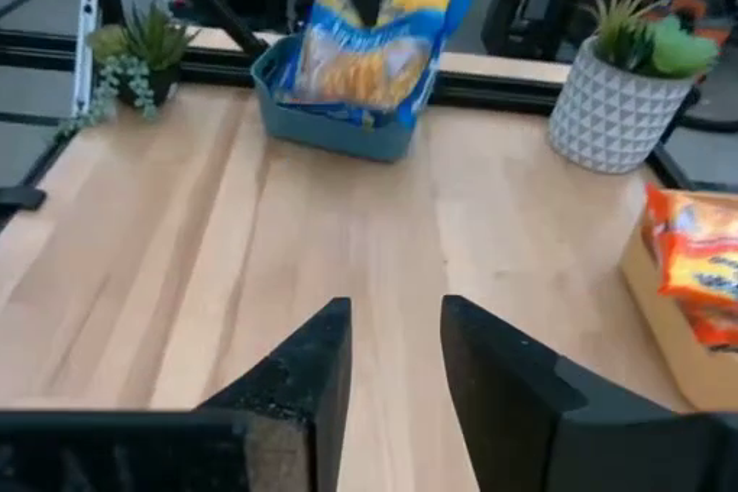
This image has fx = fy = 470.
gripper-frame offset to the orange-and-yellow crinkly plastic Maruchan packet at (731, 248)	28.4 cm to the right; 8.0 cm down; 23.6 cm forward
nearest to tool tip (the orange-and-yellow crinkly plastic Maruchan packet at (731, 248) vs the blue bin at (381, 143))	orange-and-yellow crinkly plastic Maruchan packet
